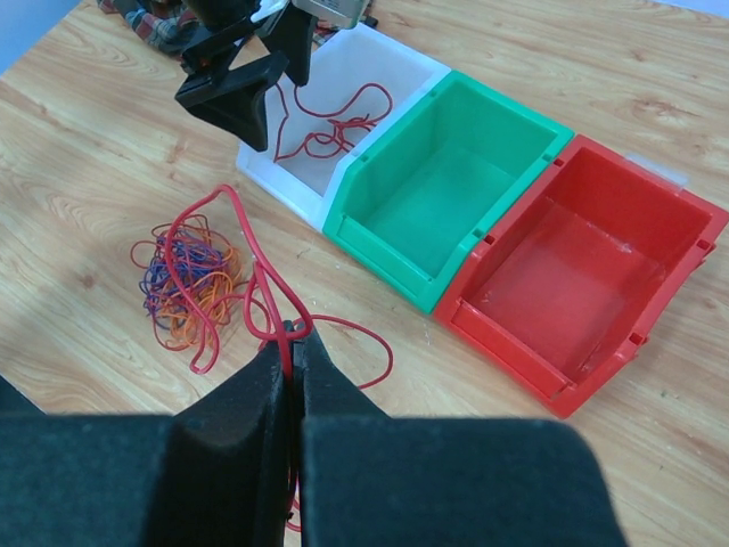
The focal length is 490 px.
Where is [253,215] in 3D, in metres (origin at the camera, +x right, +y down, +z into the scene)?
(-0.113, -0.058, 0.486)

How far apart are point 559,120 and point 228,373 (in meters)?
0.41

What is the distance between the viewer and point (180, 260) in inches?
16.43

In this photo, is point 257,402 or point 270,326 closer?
point 257,402

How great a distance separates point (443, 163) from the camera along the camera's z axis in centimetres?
49.3

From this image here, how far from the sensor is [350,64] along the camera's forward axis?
0.50 metres

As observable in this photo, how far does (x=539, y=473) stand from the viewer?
1.27 inches

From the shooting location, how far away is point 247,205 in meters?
0.49

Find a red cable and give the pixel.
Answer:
(264, 278)

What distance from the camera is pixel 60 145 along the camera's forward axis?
54.7cm

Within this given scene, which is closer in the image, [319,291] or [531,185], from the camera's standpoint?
[531,185]

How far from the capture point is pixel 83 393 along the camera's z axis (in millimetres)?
415

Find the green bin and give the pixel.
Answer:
[432,182]

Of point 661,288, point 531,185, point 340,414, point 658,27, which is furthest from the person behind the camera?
point 658,27

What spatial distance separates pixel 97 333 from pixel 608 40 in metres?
0.61

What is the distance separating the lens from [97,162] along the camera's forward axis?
0.53 m

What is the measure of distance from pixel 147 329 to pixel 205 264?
9.0 centimetres

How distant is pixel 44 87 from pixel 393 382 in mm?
581

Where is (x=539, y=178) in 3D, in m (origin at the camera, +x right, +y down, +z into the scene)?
(0.133, -0.073, 0.389)
